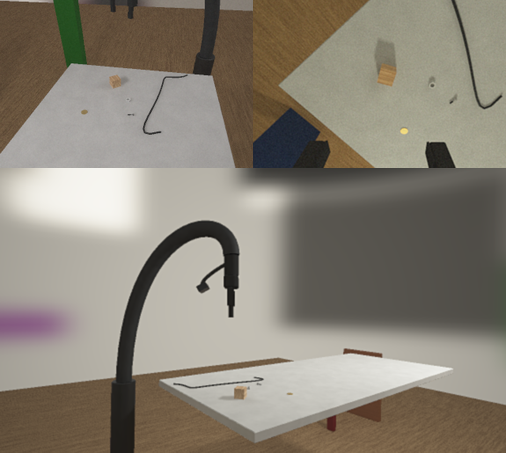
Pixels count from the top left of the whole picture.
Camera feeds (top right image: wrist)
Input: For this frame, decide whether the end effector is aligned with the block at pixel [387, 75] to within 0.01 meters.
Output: No
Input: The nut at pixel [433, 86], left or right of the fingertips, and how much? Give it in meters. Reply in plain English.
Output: 0.119 meters right, approximately.
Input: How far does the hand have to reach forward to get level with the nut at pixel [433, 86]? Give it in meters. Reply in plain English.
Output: About 0.281 meters along the axis.
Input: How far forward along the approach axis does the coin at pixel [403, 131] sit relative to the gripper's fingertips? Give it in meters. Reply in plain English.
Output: 0.288 meters from the fingertips.
